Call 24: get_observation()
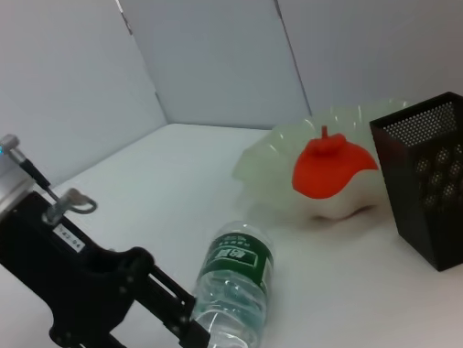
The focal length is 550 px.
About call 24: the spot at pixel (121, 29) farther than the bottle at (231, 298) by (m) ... 0.615
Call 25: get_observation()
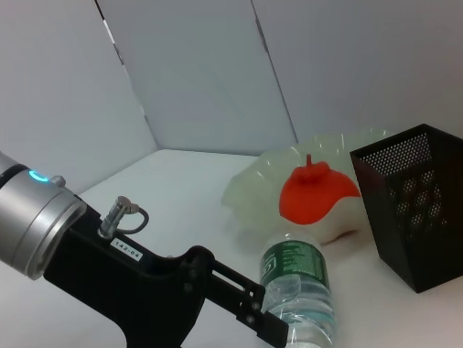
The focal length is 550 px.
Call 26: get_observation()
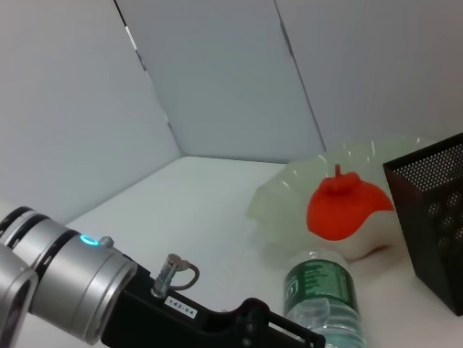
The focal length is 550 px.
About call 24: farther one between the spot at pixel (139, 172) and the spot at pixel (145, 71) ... spot at pixel (145, 71)
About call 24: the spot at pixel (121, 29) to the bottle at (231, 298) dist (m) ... 0.742
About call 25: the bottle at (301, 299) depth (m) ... 0.424
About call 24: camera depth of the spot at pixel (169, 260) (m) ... 0.608
